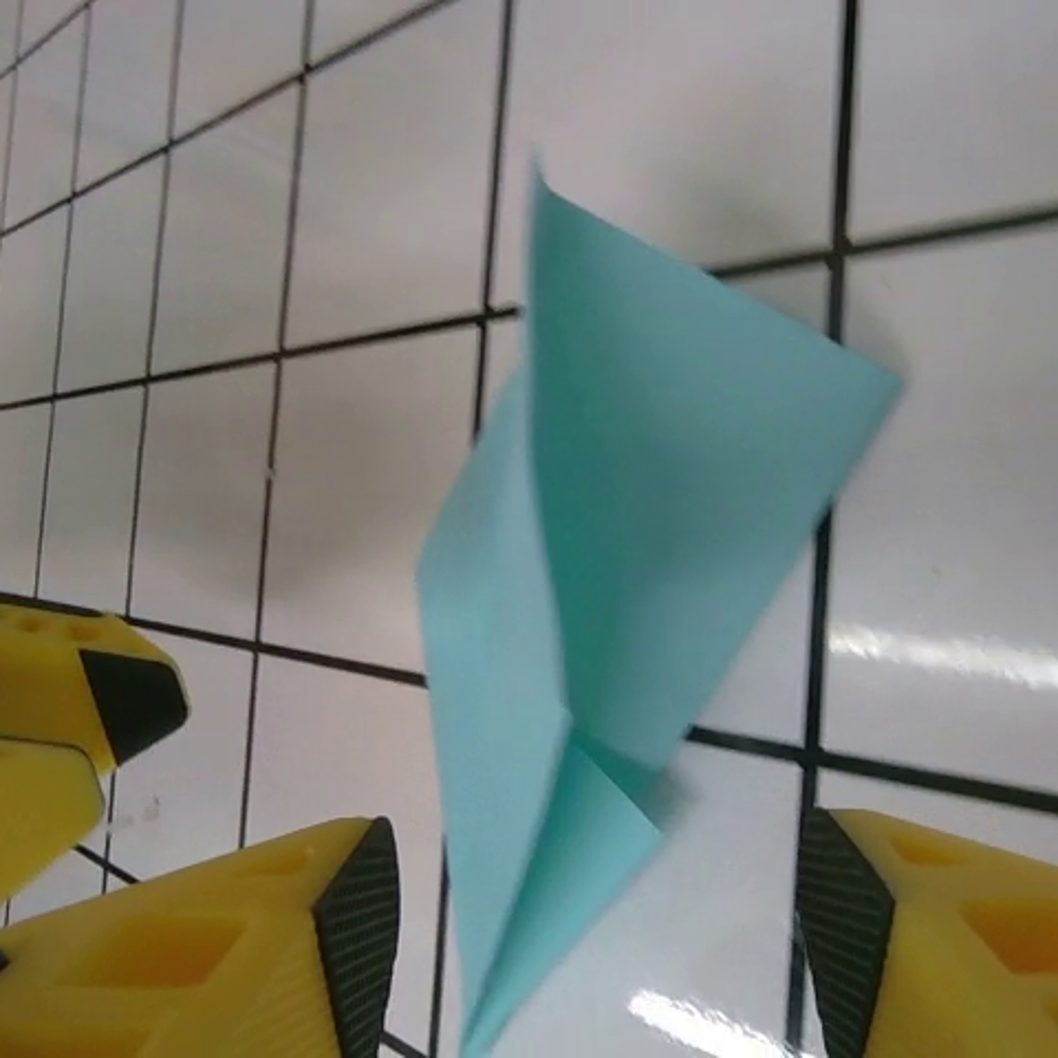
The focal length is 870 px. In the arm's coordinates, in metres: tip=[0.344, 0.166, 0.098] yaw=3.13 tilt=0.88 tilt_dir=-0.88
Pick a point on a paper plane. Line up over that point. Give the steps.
Paper plane: pixel (627, 598)
Where the gripper would land: (893, 780)
Offset right in the image ~ -0.056 m
Offset up in the image ~ 0.037 m
Image right, in the arm's axes = (cos(yaw), sin(yaw)) = (cos(3.13), sin(3.13)) = (-1.000, 0.012)
Image up, in the arm's axes = (-sin(yaw), cos(yaw)) = (-0.012, -1.000)
Move = offset right * image right + offset up * image up = -0.056 * (-1.000, 0.012) + 0.037 * (-0.012, -1.000) = (0.056, -0.038) m
New position = tip + move = (0.344, 0.166) + (0.056, -0.038) = (0.400, 0.128) m
Distance to move = sqrt(0.056**2 + (-0.038)**2) = 0.068 m
Already lined up (within 0.02 m)? 0.068 >= 0.02, so no
